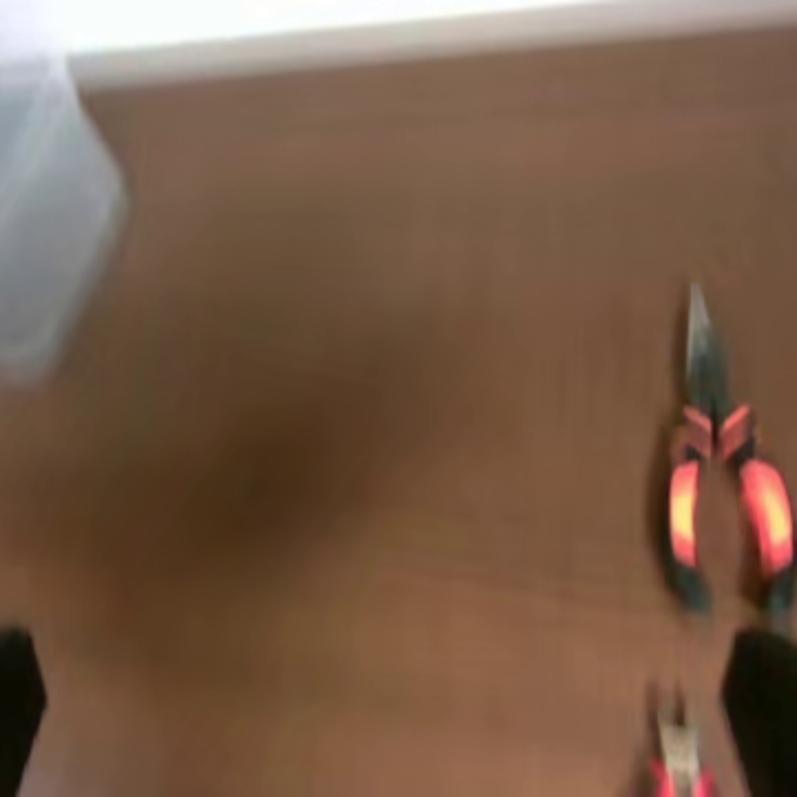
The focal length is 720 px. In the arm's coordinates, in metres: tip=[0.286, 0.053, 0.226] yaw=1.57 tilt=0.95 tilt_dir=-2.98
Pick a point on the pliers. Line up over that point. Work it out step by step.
Pliers: pixel (718, 421)
Spot straight below the gripper: (496, 748)
Gap right in the image: about 0.112 m
Gap up in the image: about 0.135 m
Image right, in the arm's axes = (cos(yaw), sin(yaw)) = (cos(1.57), sin(1.57)) = (0.001, 1.000)
Image up, in the arm's axes = (-sin(yaw), cos(yaw)) = (-1.000, 0.001)
Move = gap right * image right + gap up * image up = 0.112 * (0.001, 1.000) + 0.135 * (-1.000, 0.001) = (-0.135, 0.112) m
Target = tip + move = (0.286, 0.053) + (-0.135, 0.112) = (0.151, 0.165) m
Distance to move = sqrt((-0.135)^2 + 0.112^2) = 0.175 m
Lined up before moving (within 0.02 m)? 0.175 >= 0.02, so no
